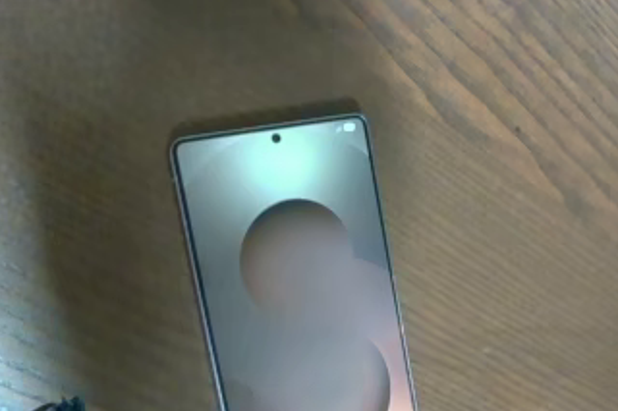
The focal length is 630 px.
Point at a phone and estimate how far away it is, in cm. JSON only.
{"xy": [279, 199], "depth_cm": 23.0}
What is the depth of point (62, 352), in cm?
20.5
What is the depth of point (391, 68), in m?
0.267
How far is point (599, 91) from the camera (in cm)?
32.9
